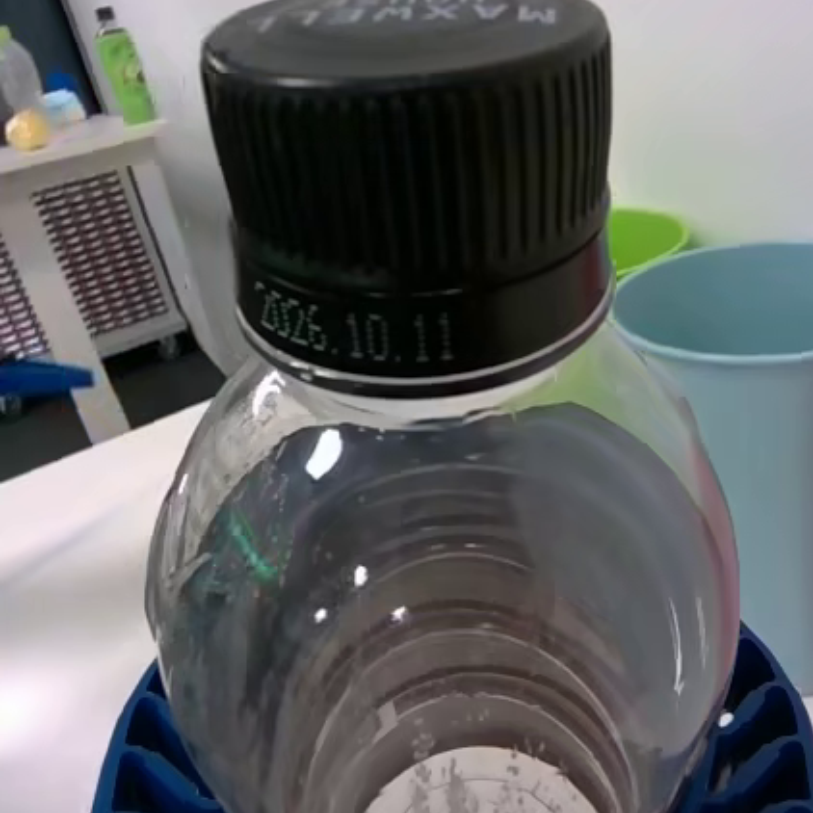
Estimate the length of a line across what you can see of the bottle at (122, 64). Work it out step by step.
True size ≈ 5.9 cm
Endpoints: (105, 70), (138, 59)
Size in pixels = √((138 - 105)² + (70 - 59)²) = 35 px
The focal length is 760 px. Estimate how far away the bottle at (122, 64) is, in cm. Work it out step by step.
Distance from the camera = focal length · true size / size in pixels = 760 · 5.9 / 35 = 128.1 cm
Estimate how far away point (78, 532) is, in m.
0.737
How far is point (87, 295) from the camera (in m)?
3.128
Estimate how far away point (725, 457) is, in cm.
37.4
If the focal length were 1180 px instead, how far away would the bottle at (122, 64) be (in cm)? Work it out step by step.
Distance from the camera = focal length · true size / size in pixels = 1180 · 5.9 / 35 = 198.9 cm
